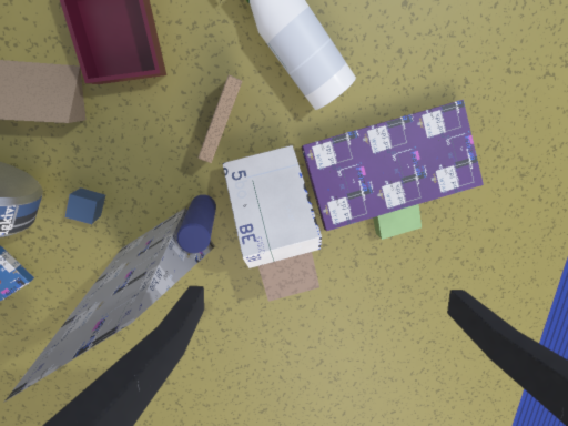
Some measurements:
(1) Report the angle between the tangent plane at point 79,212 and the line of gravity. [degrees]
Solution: 90°
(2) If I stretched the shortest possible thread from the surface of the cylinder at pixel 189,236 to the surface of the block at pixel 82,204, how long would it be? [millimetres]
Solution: 79 mm
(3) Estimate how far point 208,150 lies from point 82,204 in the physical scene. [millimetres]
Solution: 126 mm
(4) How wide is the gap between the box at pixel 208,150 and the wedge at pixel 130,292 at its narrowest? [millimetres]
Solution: 59 mm
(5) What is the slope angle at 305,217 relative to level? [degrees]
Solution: 43°
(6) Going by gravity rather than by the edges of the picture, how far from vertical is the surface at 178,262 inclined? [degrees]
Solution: 0°
